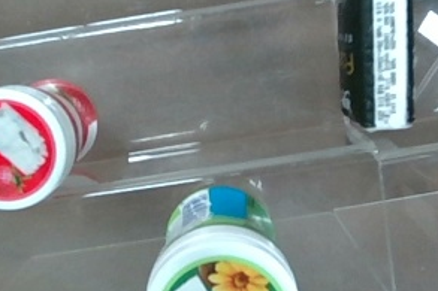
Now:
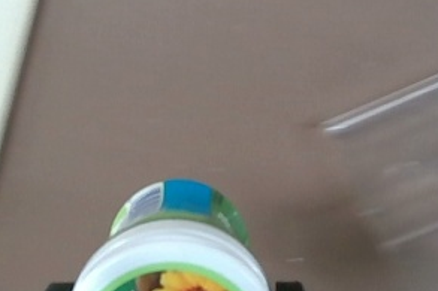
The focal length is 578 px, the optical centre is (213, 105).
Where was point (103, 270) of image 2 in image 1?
moved
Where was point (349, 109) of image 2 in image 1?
out of view
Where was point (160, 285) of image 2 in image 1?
moved
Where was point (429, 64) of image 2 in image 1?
out of view
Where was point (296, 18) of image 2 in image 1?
out of view
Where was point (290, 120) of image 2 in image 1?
out of view
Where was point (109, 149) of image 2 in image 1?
out of view
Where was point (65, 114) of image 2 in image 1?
out of view
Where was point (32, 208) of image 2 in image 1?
out of view
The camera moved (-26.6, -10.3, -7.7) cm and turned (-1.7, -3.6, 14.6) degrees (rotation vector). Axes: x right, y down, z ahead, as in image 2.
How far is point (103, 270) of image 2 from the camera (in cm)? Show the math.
In image 1: it moved, so can't triangulate
Depth ~ 13.1 cm
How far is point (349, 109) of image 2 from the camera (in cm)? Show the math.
In image 1: out of view, so can't triangulate
Depth ~ 49.3 cm
